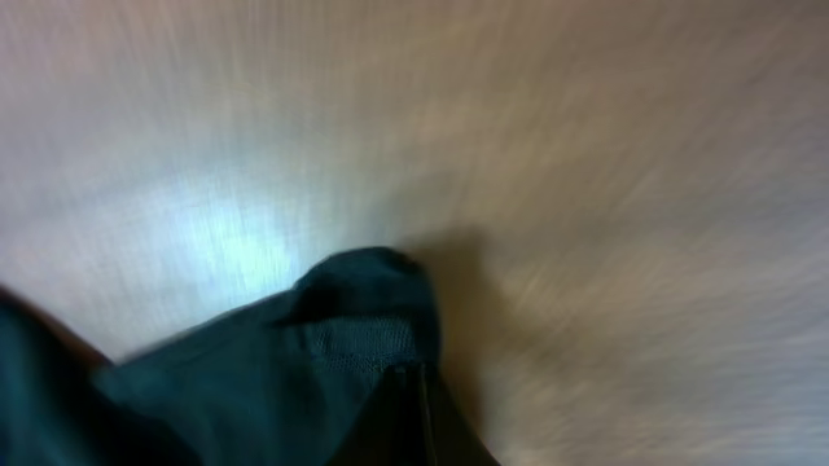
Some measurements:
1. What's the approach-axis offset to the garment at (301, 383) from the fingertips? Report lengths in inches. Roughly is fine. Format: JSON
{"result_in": 1}
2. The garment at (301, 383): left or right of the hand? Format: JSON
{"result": "left"}
